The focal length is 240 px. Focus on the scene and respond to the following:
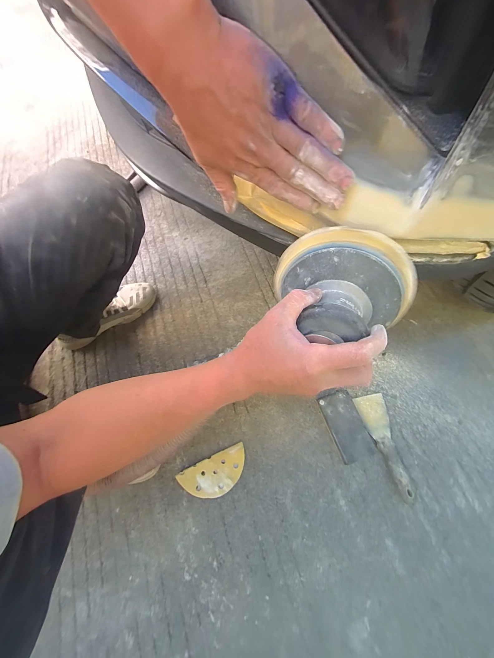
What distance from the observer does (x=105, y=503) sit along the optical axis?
0.493m

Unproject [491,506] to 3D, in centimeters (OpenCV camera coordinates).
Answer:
(45.6, 33.1, 45.2)

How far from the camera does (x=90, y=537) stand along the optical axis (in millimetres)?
472

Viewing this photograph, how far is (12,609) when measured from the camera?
193 millimetres

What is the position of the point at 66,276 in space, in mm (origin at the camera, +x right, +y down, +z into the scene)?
(-249, -72, 335)

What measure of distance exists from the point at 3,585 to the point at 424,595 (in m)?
0.588

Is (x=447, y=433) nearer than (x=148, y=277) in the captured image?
Yes

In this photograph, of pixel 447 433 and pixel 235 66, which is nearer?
pixel 235 66

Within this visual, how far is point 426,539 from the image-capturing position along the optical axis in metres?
0.434

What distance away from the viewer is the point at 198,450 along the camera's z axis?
0.513m

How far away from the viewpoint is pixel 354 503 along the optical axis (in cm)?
46.1

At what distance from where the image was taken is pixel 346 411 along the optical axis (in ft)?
1.645

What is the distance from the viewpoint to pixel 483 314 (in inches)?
23.32

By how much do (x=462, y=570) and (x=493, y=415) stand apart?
0.290m

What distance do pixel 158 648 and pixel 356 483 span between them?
1.522ft

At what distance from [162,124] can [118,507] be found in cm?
65.3

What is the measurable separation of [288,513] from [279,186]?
0.539 metres

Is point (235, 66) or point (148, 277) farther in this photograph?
point (148, 277)

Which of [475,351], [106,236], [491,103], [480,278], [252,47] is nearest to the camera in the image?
[491,103]

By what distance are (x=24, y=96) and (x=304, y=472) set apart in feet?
5.717

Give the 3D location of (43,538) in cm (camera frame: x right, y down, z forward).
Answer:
(-20.8, 21.4, 24.8)

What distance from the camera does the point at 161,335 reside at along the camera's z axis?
0.612 metres

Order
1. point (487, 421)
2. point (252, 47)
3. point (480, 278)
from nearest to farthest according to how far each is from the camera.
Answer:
point (252, 47), point (480, 278), point (487, 421)
